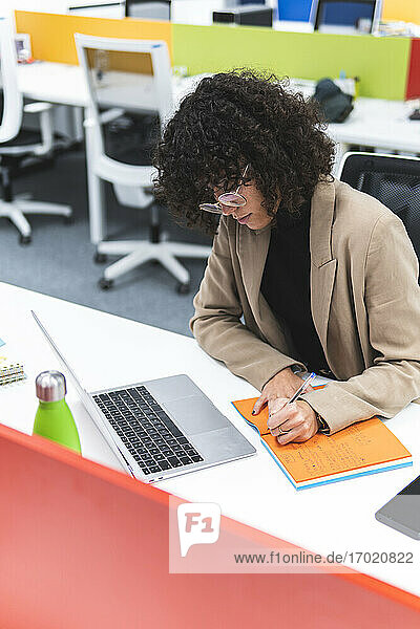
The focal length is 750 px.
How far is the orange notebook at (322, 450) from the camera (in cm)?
111.4
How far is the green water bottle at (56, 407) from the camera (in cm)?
98.6
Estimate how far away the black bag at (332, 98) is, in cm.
309.0
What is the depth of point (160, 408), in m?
1.175
